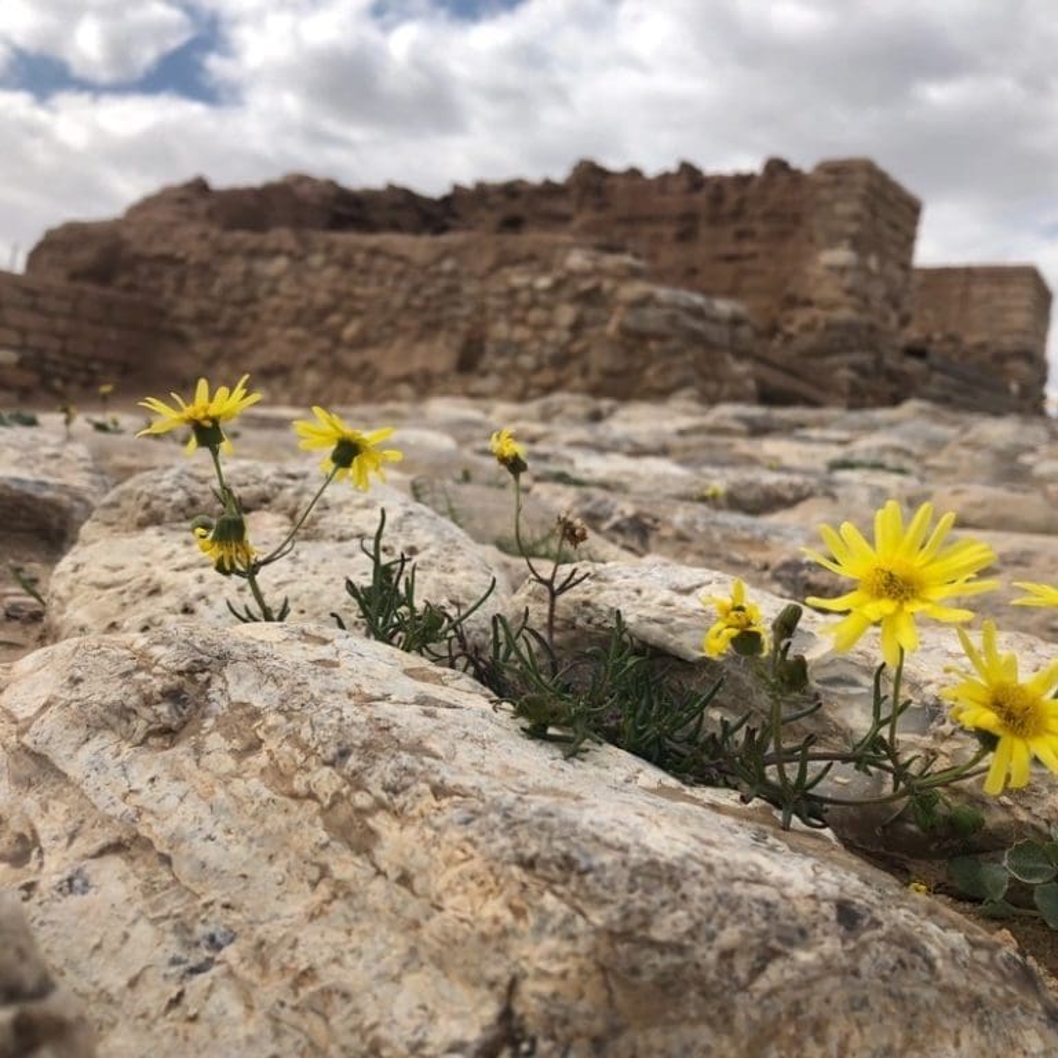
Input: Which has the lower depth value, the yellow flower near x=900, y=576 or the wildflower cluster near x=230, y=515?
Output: The yellow flower.
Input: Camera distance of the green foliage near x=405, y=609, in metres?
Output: 0.412 m.
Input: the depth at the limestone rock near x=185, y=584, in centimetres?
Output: 43.0 cm.
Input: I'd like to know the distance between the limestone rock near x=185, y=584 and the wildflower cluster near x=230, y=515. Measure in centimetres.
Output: 6.7 cm.
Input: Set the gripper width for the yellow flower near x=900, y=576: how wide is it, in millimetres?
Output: 27 mm.
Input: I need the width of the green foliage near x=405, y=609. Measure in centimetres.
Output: 3.7 cm.
